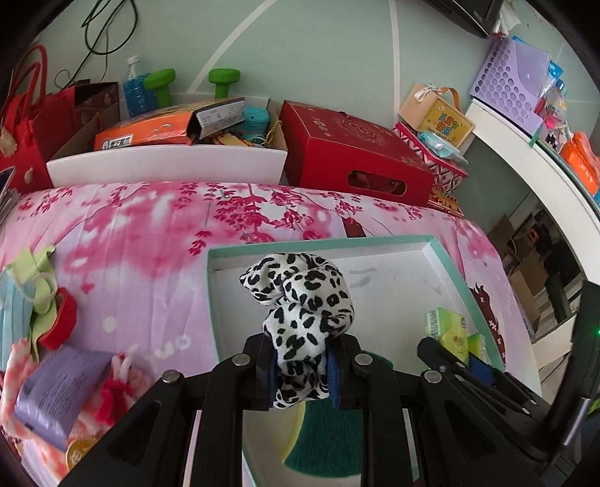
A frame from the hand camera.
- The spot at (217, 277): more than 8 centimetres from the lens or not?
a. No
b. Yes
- b
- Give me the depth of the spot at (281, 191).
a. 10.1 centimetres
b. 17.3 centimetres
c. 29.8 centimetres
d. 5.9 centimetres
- c
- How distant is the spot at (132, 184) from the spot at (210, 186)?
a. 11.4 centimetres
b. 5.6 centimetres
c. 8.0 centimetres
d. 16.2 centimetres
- a
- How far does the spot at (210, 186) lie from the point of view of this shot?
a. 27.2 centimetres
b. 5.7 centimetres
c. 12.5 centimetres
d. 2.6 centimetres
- a
